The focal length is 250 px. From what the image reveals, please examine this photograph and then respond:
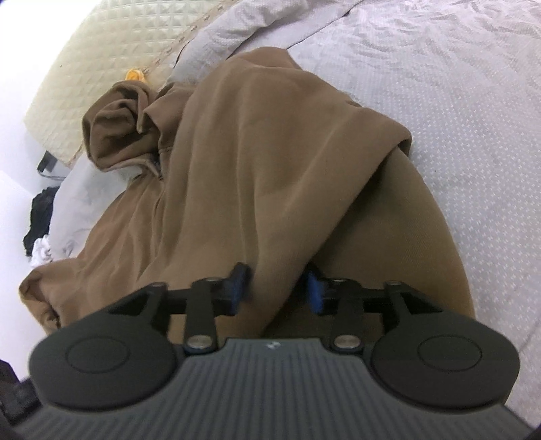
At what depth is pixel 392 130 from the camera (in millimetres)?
132

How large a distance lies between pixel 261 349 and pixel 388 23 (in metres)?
0.501

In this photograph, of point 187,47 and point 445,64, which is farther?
point 187,47

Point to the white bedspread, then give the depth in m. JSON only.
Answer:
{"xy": [456, 88], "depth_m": 0.187}

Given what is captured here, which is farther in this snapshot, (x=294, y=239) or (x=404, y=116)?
(x=404, y=116)

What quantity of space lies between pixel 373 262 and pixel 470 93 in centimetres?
21.0

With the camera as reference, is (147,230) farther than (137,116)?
No

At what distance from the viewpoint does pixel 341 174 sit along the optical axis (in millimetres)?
123

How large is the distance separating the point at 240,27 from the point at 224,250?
18.84 inches

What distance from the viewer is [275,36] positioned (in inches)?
17.68

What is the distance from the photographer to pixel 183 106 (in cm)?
36.4

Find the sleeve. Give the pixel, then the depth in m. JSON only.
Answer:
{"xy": [271, 142], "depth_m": 0.147}

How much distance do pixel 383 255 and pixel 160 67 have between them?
912 mm

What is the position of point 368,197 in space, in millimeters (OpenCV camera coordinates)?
(53, -7, 136)

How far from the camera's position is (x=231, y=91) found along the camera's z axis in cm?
17.5

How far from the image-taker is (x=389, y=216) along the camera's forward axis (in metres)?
0.127

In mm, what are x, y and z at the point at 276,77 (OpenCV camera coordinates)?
(1, -93, 160)

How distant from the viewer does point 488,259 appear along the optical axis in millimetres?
118

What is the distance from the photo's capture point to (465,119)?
168 mm
